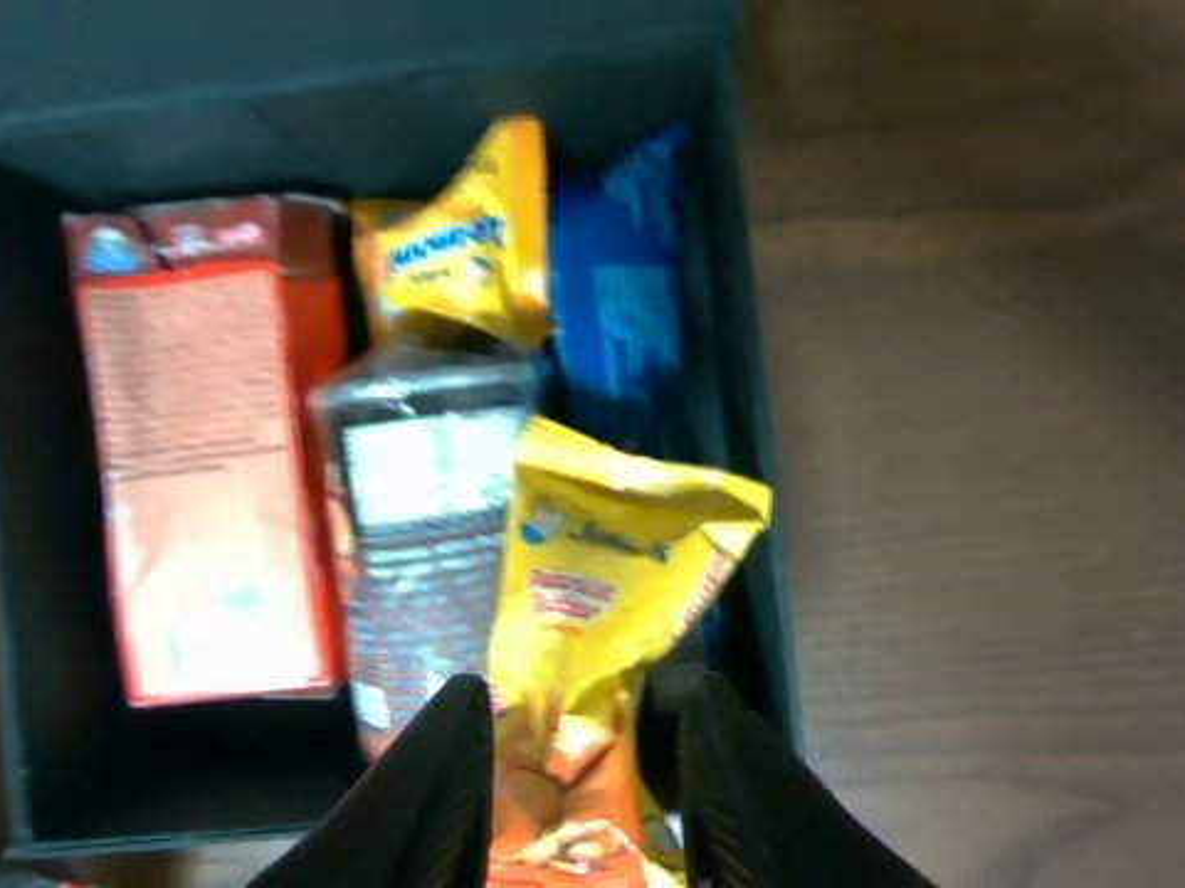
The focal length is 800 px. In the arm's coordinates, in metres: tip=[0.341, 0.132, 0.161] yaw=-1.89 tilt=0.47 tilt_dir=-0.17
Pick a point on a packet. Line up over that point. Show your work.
Packet: pixel (611, 580)
Spot straight below the gripper: (606, 608)
Error right in the image ≈ 0.001 m
Error up in the image ≈ 0.007 m
Image right, in the arm's axes = (cos(yaw), sin(yaw)) = (cos(-1.89), sin(-1.89)) = (-0.314, -0.949)
Image up, in the arm's axes = (-sin(yaw), cos(yaw)) = (0.949, -0.314)
Move = error right × image right + error up × image up = 0.001 × (-0.314, -0.949) + 0.007 × (0.949, -0.314) = (0.006, -0.003) m
New position = tip + move = (0.341, 0.132) + (0.006, -0.003) = (0.347, 0.129) m
Distance to move = √(0.006² + (-0.003)²) = 0.007 m
Lined up before the move (within 0.02 m)? 0.007 < 0.02, so yes
